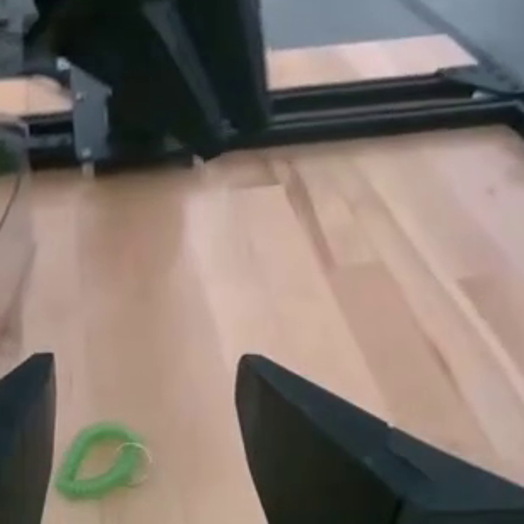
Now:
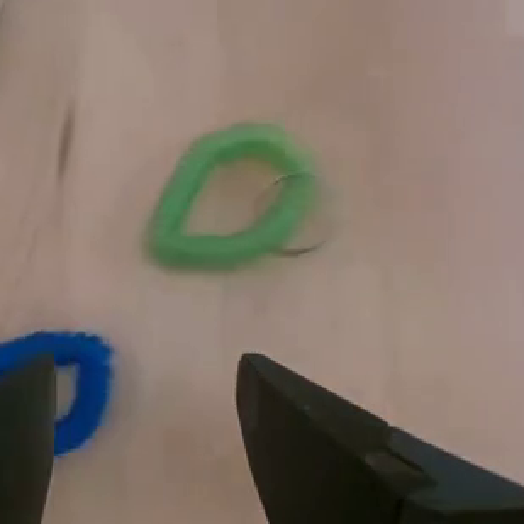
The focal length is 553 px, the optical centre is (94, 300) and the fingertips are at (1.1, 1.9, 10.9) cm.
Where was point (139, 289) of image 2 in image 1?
[57, 513]
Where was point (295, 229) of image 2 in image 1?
[133, 473]
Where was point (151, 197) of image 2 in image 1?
[60, 462]
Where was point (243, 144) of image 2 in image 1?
[103, 431]
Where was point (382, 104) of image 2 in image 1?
[171, 404]
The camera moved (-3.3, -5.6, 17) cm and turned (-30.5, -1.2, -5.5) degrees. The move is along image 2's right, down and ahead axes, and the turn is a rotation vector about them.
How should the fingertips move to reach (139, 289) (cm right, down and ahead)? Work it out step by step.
Same point in image 1: (57, 513)
Lens distortion: small
Without the rotation = (57, 513) rotated by (30.5, 1.2, 5.5) degrees = (65, 205)
Shift in y = 205 − 289 = -84 px
Pixels from centre = 205 − 300 = -95 px
Depth = (focal length × move down − pixels from centre × move ahead) ÷ shift = (553 × (-5.6) − (-95) × 17) ÷ (-84) = (-3096.8 − (-1615)) ÷ (-84) = -1481.8 ÷ (-84) = 17.6 cm
Right of the camera = (x − centre x) × depth ÷ focal length = (139 − 94) × 17.6 ÷ 553 = 1.4 cm
Down from the camera = (y − centre y) × depth ÷ focal length = (289 − 300) × 17.6 ÷ 553 = -0.4 cm
From the fingertips = (right, down, depth) − fingertips = (1.4, -0.4, 17.6) − (1.1, 1.9, 10.9) = (0.3, -2.3, 6.7) cm
Would the fingertips close on that exact spot? no
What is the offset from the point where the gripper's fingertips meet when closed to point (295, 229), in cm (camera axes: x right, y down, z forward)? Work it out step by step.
Same point in image 1: (133, 473)
Lens distortion: small
Without the rotation = (133, 473) rotated by (30.5, 1.2, 5.5) degrees = (142, 175)
Shift in x = 142 − 295 = -153 px
Pixels from centre = 142 − 94 = 48 px
Depth = (focal length × move right − pixels from centre × move ahead) ÷ shift = (553 × (-3.3) − 48 × 17) ÷ (-153) = (-1824.9 − 816) ÷ (-153) = -2640.9 ÷ (-153) = 17.3 cm
Right of the camera = (x − centre x) × depth ÷ focal length = (295 − 94) × 17.3 ÷ 553 = 6.3 cm
Down from the camera = (y − centre y) × depth ÷ focal length = (229 − 300) × 17.3 ÷ 553 = -2.2 cm
From the fingertips = (right, down, depth) − fingertips = (6.3, -2.2, 17.3) − (1.1, 1.9, 10.9) = (5.2, -4.1, 6.4) cm
Would the fingertips close on that exact spot? no
